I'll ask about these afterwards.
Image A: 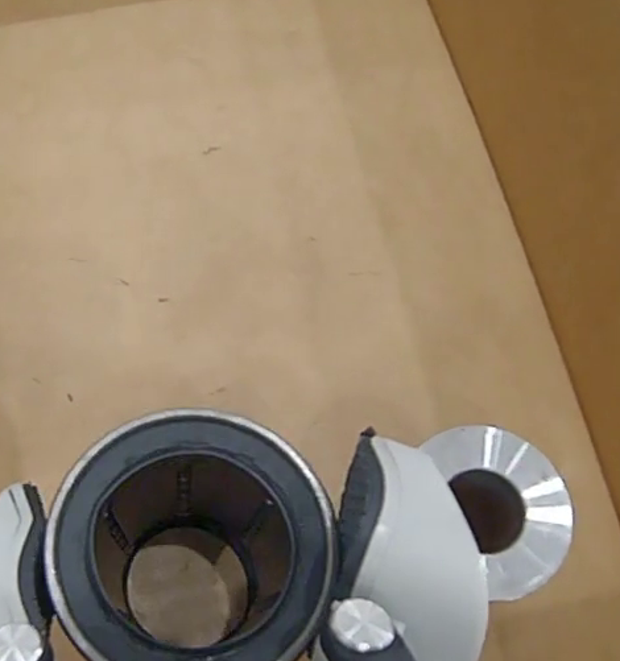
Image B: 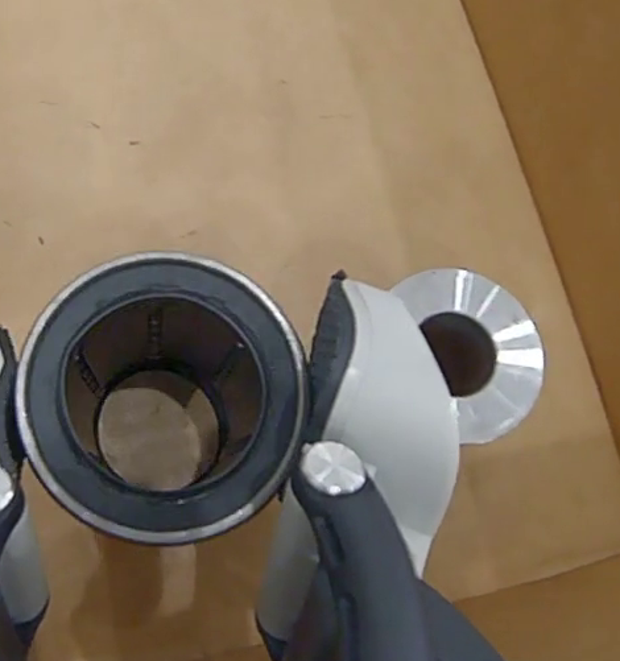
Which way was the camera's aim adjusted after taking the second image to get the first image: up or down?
up
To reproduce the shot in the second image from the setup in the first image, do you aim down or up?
down
